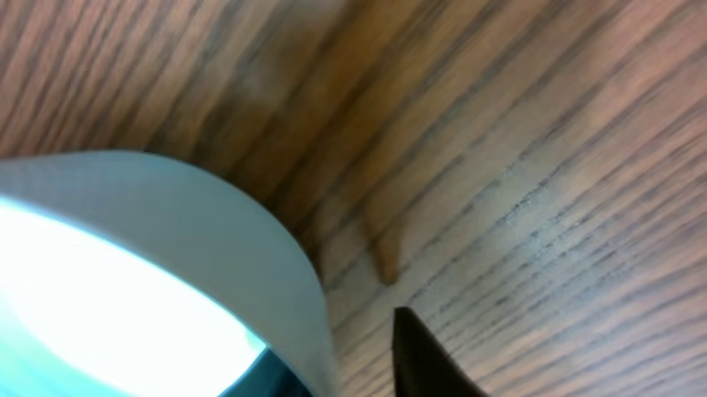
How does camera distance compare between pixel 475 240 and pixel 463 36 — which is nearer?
pixel 463 36

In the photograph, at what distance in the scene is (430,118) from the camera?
0.089 meters

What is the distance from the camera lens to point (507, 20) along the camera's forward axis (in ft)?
0.259

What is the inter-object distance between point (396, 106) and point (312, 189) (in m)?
0.032

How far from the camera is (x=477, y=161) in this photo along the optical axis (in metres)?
0.093

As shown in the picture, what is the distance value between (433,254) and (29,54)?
118mm

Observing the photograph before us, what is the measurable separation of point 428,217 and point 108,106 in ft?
0.297

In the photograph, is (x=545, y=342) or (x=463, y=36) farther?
(x=545, y=342)

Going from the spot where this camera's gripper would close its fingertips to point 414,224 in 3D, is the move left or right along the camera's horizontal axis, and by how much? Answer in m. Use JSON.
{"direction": "right", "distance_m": 0.019}

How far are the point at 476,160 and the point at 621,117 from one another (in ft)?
0.115

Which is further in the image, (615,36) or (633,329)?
(633,329)

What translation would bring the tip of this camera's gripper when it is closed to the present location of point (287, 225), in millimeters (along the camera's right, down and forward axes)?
(-18, -27, 10)

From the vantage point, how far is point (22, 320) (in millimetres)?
116

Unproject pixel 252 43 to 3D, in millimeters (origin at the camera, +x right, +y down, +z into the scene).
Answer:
(-23, -36, 84)

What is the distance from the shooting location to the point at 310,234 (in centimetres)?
10.6

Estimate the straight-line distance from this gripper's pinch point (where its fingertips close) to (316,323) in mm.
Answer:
16

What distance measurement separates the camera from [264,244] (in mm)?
85

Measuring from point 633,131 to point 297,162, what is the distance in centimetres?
8.5

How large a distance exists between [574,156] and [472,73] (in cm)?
3.5

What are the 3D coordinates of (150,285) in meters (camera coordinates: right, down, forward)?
(-0.059, 0.026, 0.105)

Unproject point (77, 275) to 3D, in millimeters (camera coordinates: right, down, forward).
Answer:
(-80, 23, 104)

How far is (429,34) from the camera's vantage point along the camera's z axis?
3.20 inches

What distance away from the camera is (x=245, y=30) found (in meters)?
0.083

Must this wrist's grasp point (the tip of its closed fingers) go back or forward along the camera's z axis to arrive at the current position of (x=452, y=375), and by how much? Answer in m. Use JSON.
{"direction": "back", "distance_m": 0.035}

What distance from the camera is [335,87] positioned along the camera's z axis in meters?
0.088
